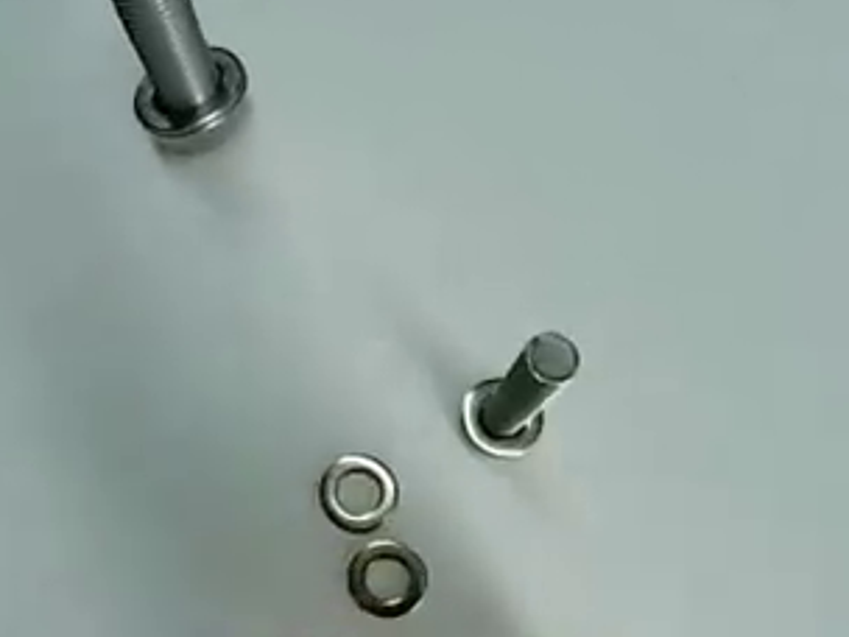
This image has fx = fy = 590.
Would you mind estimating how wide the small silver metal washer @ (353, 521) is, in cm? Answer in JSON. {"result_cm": 1.8}
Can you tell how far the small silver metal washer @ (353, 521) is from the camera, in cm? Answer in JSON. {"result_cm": 14.5}
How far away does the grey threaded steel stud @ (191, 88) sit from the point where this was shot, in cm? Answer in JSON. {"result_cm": 14.7}
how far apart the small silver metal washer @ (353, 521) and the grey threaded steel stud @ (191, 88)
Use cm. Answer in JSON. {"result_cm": 13.0}
